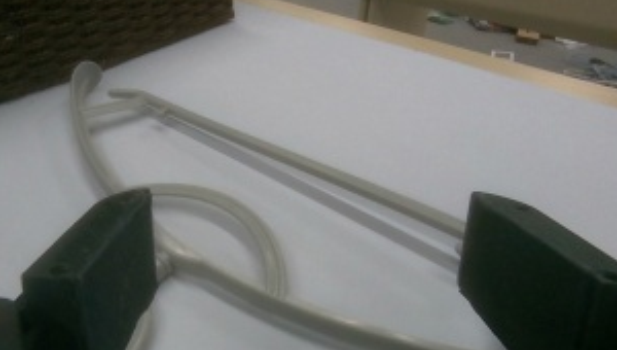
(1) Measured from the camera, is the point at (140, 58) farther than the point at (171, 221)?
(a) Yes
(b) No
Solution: a
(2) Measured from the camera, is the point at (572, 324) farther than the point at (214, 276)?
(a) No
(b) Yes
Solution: a
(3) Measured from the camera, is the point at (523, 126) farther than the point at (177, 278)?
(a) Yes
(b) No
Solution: a
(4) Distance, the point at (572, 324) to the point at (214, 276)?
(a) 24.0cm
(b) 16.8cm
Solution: b
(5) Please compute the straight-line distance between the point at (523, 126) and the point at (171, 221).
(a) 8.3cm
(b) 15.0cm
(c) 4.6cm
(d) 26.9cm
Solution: d
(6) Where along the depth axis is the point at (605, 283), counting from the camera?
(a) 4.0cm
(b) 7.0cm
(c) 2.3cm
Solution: b
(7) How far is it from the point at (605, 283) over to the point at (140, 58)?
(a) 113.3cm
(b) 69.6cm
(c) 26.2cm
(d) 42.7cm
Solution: d
